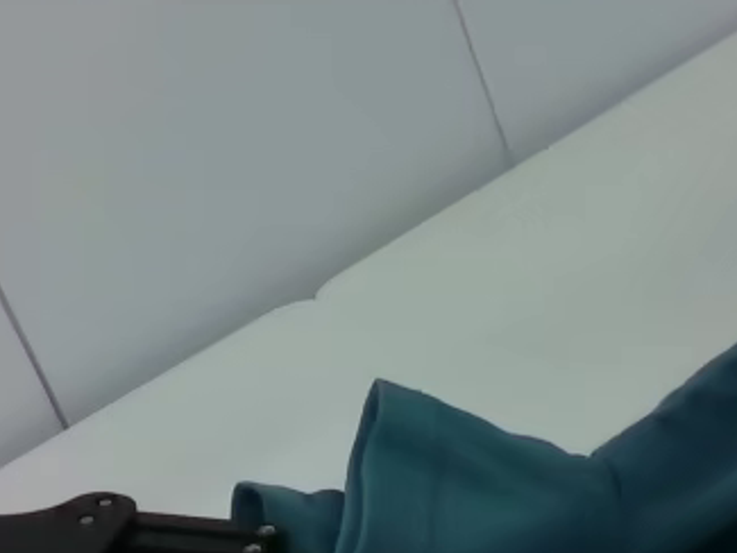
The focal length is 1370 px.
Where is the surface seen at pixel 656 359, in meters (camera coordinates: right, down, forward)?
(0.135, 0.039, 0.646)

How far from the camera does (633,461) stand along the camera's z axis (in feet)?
1.625

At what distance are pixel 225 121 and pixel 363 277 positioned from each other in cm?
14.1

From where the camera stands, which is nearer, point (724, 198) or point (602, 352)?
point (602, 352)

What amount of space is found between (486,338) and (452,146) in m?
0.312

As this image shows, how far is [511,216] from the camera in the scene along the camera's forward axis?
92.0 cm

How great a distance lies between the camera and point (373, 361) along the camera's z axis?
2.557ft

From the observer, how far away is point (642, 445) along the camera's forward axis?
1.657 feet

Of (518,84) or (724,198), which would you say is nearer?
(724,198)

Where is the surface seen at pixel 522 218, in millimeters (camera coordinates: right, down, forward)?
(102, -38, 907)

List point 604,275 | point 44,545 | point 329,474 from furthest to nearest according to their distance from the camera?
1. point 604,275
2. point 329,474
3. point 44,545

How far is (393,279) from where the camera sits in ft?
2.941

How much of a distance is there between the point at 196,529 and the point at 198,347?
53.8 centimetres

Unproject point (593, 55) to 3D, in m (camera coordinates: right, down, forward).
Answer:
(0.177, -0.174, 1.085)

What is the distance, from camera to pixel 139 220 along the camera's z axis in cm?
89.6

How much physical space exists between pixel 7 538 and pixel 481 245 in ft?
1.826

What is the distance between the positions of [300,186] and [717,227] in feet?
1.021

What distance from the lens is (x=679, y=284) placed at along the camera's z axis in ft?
2.343

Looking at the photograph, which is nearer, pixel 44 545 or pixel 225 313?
pixel 44 545

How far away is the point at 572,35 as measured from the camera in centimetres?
107.3

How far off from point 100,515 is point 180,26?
56.1 centimetres

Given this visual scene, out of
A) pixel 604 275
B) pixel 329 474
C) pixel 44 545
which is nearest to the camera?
pixel 44 545

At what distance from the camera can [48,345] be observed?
0.875m
